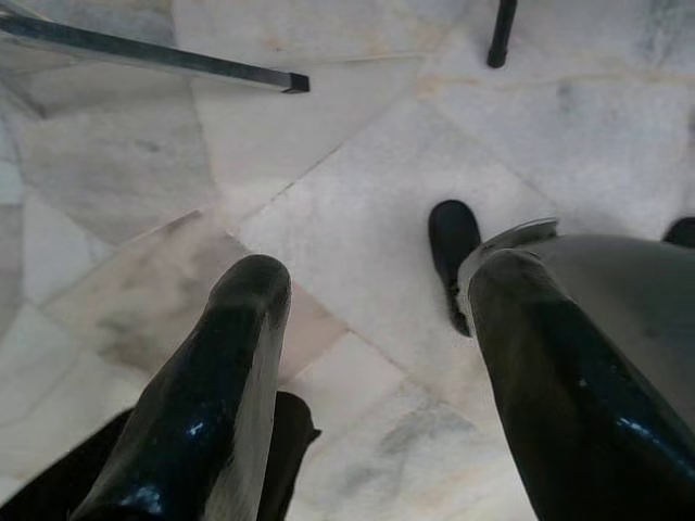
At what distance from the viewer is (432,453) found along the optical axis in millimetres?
642

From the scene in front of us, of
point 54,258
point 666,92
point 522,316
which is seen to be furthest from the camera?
point 54,258

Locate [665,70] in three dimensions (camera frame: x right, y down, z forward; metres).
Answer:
(0.398, -0.242, 0.549)

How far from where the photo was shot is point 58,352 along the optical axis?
2.251 feet

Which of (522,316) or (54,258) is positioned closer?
(522,316)

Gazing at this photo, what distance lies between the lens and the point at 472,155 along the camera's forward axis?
58.5 cm

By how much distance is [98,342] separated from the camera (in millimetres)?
674

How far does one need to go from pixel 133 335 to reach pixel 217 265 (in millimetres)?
178

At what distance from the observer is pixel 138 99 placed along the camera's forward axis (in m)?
0.606

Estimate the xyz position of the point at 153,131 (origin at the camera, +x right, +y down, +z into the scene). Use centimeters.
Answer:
(-27.4, -18.3, 61.2)

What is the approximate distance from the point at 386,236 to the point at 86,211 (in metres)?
0.443

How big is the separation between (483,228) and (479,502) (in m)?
0.406

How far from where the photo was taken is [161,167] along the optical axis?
62.0 cm

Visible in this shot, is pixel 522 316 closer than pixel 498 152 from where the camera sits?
Yes

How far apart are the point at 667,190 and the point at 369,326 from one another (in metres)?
0.432

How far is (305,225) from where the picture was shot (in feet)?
2.025

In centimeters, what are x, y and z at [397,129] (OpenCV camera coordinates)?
(6.6, -17.8, 58.8)

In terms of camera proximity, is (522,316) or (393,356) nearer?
(522,316)

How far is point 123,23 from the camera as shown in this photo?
59.3 centimetres

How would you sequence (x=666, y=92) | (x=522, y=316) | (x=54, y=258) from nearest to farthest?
(x=522, y=316), (x=666, y=92), (x=54, y=258)

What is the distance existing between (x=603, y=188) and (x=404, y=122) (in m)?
0.277

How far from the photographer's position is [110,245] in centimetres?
64.8

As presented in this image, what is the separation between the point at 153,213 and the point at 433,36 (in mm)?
456
